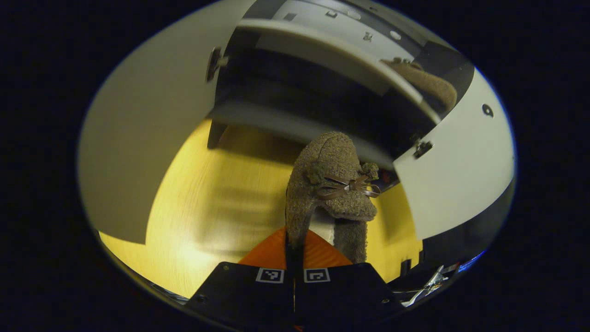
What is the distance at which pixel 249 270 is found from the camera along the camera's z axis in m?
0.059

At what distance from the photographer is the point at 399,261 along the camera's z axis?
1.004 feet

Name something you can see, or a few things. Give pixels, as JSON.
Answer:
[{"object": "brown fuzzy shoe", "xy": [329, 184]}, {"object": "open shoe cabinet", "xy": [295, 124]}]

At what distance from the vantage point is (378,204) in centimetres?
37.7
